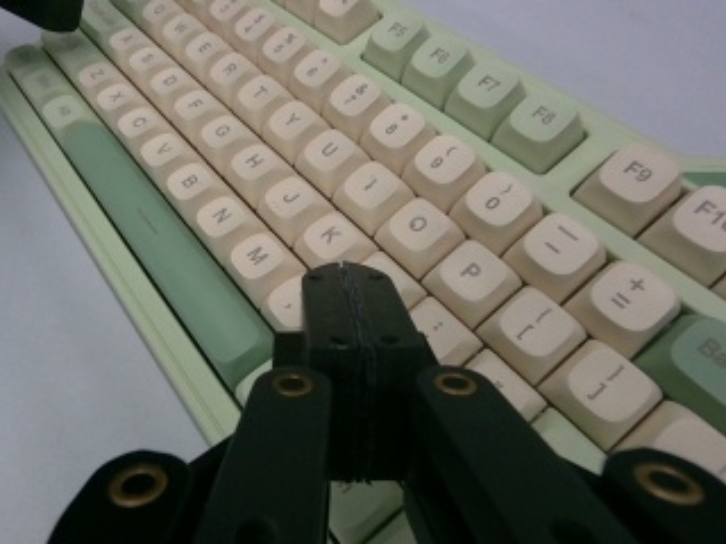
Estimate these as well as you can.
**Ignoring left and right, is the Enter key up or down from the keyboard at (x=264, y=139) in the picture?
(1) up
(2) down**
2

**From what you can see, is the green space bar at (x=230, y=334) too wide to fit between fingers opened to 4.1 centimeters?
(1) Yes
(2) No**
2

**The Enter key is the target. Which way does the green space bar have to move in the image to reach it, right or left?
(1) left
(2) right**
2

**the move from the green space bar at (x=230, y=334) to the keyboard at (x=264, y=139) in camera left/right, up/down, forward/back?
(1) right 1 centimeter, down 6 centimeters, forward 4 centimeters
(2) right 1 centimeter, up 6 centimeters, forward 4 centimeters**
2

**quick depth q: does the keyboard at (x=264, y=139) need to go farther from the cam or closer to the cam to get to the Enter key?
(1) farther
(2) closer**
2

